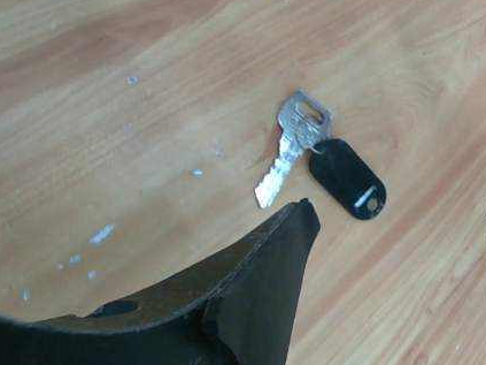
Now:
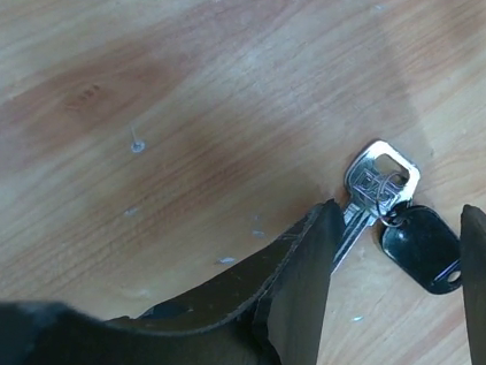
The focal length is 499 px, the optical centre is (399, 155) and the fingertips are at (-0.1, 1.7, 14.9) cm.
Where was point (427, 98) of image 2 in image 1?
[329, 65]
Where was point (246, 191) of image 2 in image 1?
[209, 119]
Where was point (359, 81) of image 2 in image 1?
[279, 48]
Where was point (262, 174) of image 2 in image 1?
[219, 108]
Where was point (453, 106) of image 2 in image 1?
[348, 73]
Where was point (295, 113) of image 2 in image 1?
[238, 66]
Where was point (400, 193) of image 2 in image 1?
[320, 132]
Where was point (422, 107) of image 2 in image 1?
[326, 72]
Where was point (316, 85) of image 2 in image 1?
[250, 49]
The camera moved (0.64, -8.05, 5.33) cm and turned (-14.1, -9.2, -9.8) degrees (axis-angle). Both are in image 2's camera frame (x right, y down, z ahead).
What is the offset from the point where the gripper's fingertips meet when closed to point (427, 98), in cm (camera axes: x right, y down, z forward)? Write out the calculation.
In image 1: (329, 65)
Lens distortion: small
Without the rotation = (329, 65) rotated by (14.1, 9.2, 9.8) degrees = (436, -74)
Shift in y = -74 − 98 = -172 px
Pixels from centre = -74 − 155 = -229 px
Depth = (focal length × move down − pixels from centre × move ahead) / shift = (499 × (-8.05) − (-229) × 5.33) / (-172) = (-4016.95 − (-1220.57)) / (-172) = -2796.38 / (-172) = 16.3 cm
Right of the camera = (x − centre x) × depth / focal length = (427 − 399) × 16.3 / 499 = 0.9 cm
Down from the camera = (y − centre y) × depth / focal length = (98 − 155) × 16.3 / 499 = -1.9 cm
From the fingertips = (right, down, depth) − fingertips = (0.9, -1.9, 16.3) − (-0.1, 1.7, 14.9) = (1.0, -3.6, 1.4) cm
Between the fingers? no
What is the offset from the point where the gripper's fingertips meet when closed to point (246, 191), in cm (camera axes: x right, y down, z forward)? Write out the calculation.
In image 1: (209, 119)
Lens distortion: small
Without the rotation = (209, 119) rotated by (14.1, 9.2, 9.8) degrees = (308, -30)
Shift in y = -30 − 191 = -221 px
Pixels from centre = -30 − 155 = -185 px
Depth = (focal length × move down − pixels from centre × move ahead) / shift = (499 × (-8.05) − (-185) × 5.33) / (-221) = (-4016.95 − (-986.05)) / (-221) = -3030.9 / (-221) = 13.7 cm
Right of the camera = (x − centre x) × depth / focal length = (246 − 399) × 13.7 / 499 = -4.2 cm
Down from the camera = (y − centre y) × depth / focal length = (191 − 155) × 13.7 / 499 = 1.0 cm
From the fingertips = (right, down, depth) − fingertips = (-4.2, 1.0, 13.7) − (-0.1, 1.7, 14.9) = (-4.1, -0.7, -1.2) cm
Between the fingers? maybe
